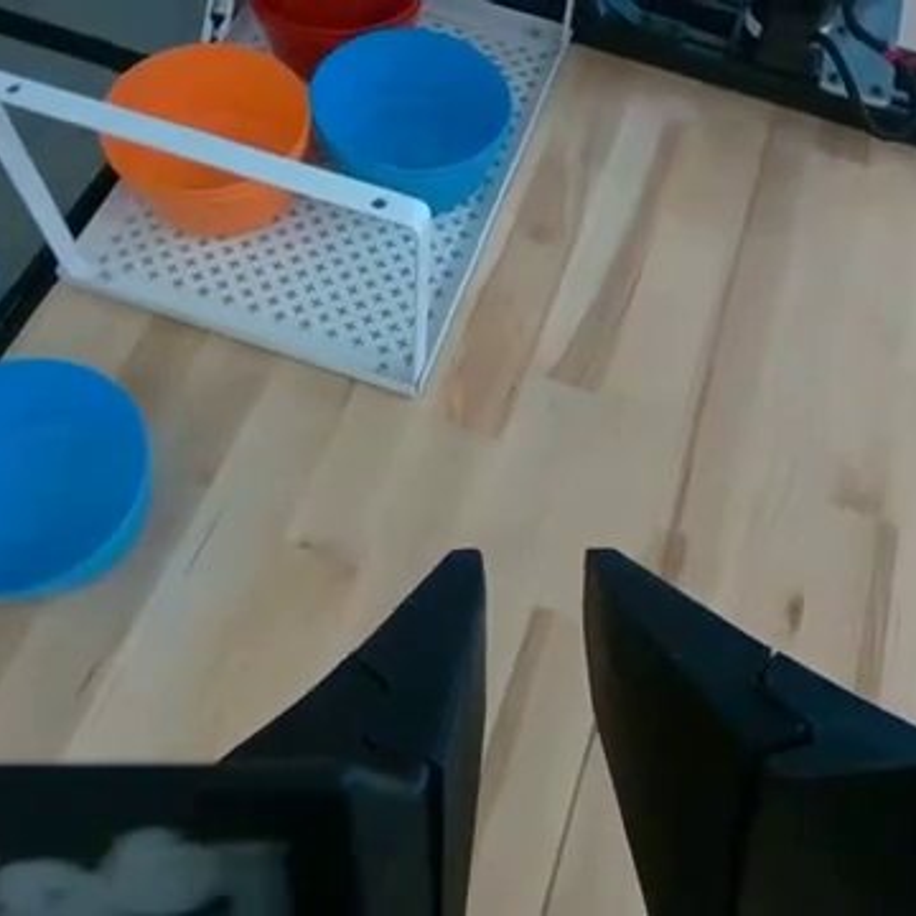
Where does the blue bowl seen at (11, 487) sit, left or right, with respect to the gripper?
Answer: I'd say left.
how far forward must the claw go to be level with the blue bowl seen at (11, 487)
A rough figure will do.
Answer: 29cm from the fingertips.
